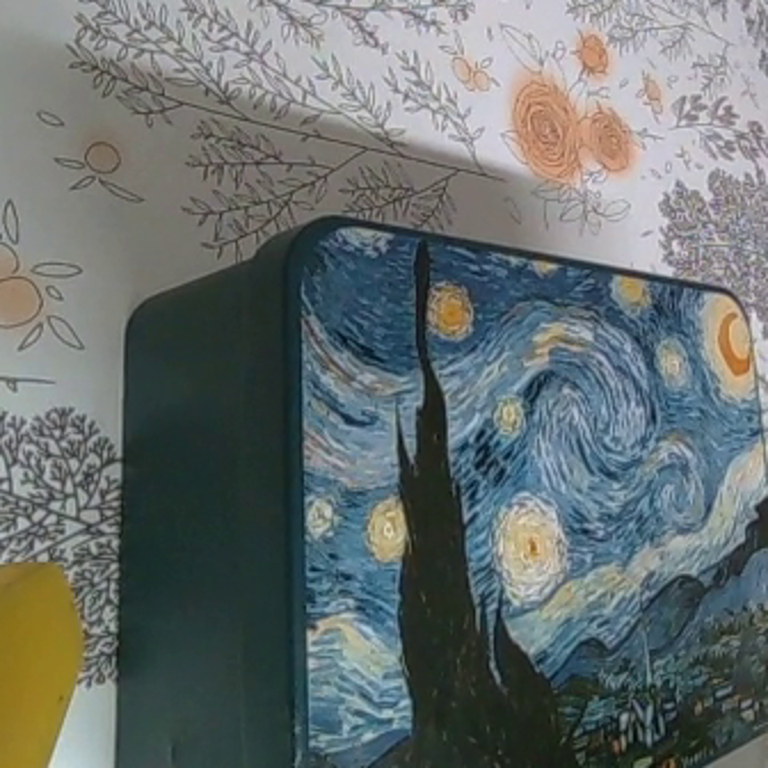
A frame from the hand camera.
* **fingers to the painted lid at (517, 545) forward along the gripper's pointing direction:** 7.8 centimetres
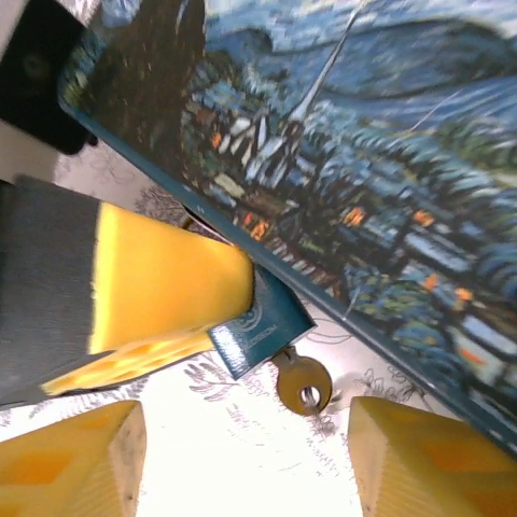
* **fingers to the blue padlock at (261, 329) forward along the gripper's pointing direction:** 1.6 centimetres
